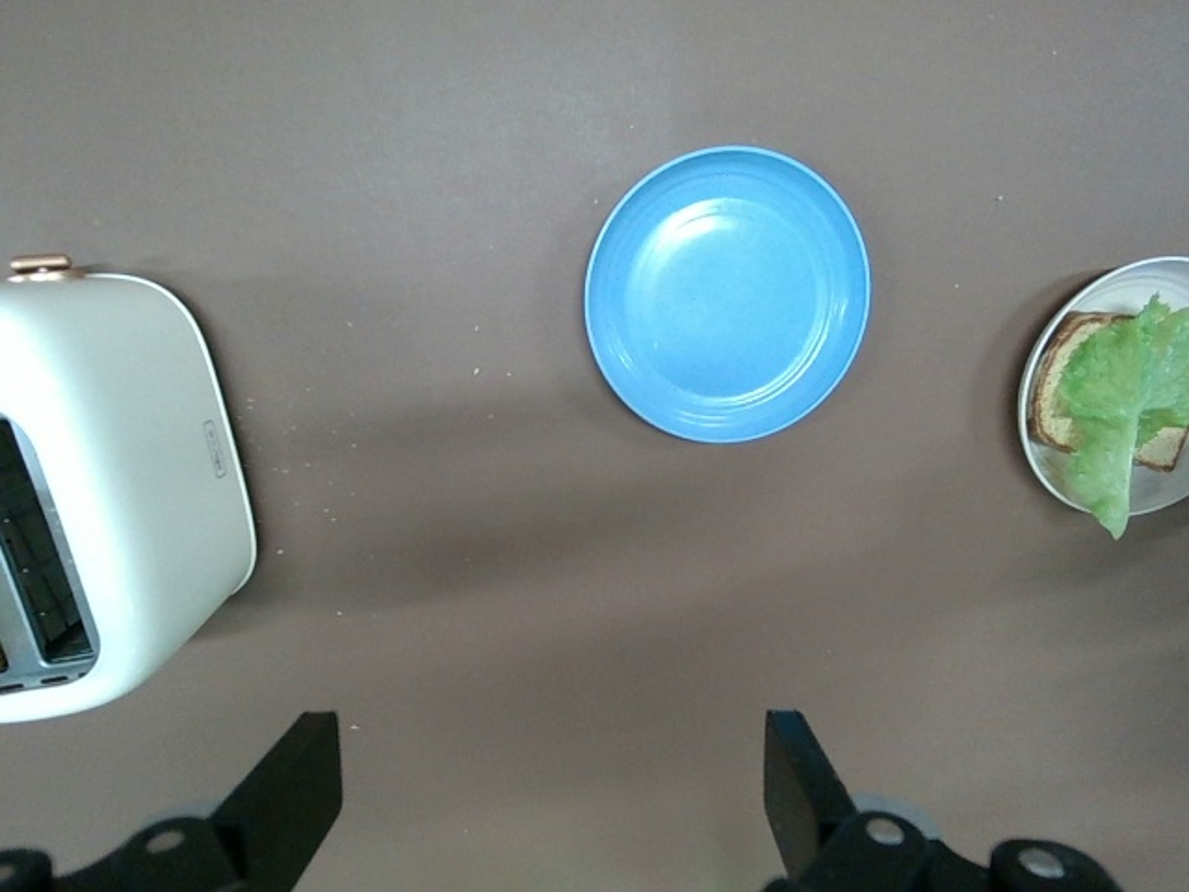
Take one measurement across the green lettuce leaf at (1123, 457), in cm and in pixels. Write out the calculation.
True size ≈ 15.1 cm
Edges: (1123, 320), (1123, 532)
Size in pixels = 532 - 320 = 212 px
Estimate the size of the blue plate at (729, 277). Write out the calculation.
True size ≈ 19.8 cm
Edges: (727, 147), (727, 441)
Size in pixels = 441 - 147 = 294 px
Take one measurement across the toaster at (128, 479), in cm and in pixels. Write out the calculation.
True size ≈ 24.7 cm
Edges: (128, 275), (128, 690)
Size in pixels = 690 - 275 = 415 px
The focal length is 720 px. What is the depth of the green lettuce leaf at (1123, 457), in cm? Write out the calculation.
Distance = focal length × true size / size in pixels = 720 × 15.1 / 212 = 51.3 cm
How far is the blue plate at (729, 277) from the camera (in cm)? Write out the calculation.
Distance = focal length × true size / size in pixels = 720 × 19.8 / 294 = 48.5 cm
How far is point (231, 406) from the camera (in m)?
0.499
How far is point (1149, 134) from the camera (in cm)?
50.9
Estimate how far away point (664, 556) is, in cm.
55.8
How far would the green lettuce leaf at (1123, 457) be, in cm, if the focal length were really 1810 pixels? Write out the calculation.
Distance = focal length × true size / size in pixels = 1810 × 15.1 / 212 = 128.9 cm
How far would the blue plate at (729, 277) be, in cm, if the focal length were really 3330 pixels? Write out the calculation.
Distance = focal length × true size / size in pixels = 3330 × 19.8 / 294 = 224.3 cm
